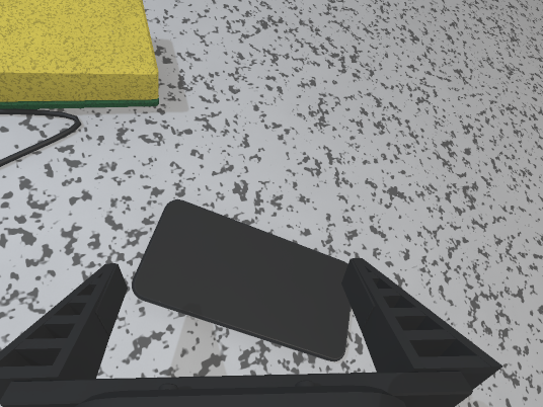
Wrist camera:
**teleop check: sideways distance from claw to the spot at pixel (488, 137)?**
28.7 cm to the right

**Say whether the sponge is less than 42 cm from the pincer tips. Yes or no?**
yes

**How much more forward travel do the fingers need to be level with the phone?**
about 3.6 cm

